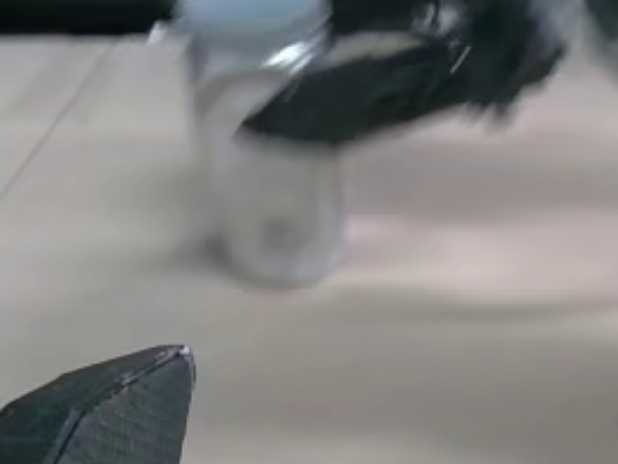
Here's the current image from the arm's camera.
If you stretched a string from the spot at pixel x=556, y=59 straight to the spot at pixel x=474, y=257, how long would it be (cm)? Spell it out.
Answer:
eleven centimetres
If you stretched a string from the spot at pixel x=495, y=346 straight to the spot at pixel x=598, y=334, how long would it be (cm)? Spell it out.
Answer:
four centimetres
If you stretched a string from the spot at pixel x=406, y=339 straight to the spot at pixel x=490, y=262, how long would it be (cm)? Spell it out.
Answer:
six centimetres
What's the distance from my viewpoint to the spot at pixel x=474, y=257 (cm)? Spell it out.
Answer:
thirty-seven centimetres
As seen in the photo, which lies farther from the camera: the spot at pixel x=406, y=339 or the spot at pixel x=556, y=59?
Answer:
the spot at pixel x=406, y=339
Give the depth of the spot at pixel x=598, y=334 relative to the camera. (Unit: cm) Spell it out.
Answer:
thirty-three centimetres
